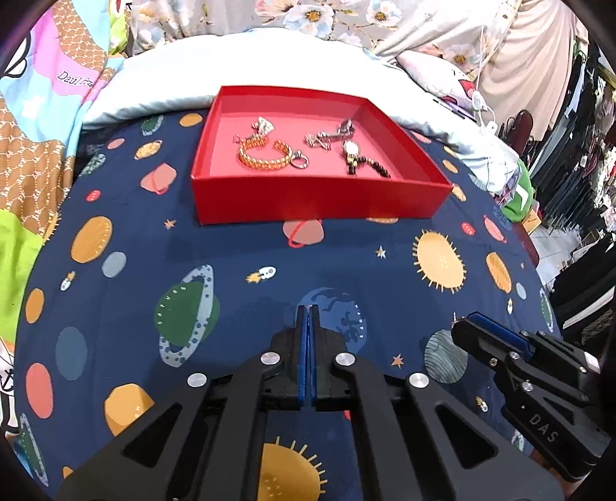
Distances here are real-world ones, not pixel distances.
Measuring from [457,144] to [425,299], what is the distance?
0.45 meters

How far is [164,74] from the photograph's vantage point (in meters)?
0.32

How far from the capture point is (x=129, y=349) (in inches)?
4.47

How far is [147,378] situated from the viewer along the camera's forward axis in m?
0.11

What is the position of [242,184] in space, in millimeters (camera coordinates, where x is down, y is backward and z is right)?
(-45, -154, -45)

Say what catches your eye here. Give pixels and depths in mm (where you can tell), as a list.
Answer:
- red tray (320,200): 185 mm
- watch (351,152): 273 mm
- gold bracelet (263,155)
- pale blue pillow (238,66): 386 mm
- ring (298,162)

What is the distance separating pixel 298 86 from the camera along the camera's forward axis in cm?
34.2

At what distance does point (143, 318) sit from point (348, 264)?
16.0cm

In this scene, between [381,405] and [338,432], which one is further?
[338,432]

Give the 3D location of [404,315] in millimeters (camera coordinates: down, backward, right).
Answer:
(51, -170, 75)

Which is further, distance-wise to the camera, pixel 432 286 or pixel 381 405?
pixel 432 286

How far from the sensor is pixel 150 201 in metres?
0.18

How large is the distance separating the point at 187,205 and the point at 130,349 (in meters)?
0.13

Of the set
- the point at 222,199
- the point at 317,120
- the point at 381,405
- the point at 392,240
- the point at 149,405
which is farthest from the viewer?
the point at 317,120

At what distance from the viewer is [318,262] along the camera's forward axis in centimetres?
18.2

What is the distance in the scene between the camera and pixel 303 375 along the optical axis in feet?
0.24

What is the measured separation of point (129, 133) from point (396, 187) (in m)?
0.38

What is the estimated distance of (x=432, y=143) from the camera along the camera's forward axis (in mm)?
392
